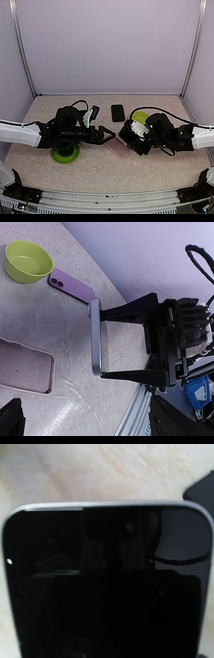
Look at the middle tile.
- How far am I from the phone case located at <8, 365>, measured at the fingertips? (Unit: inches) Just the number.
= 7.0
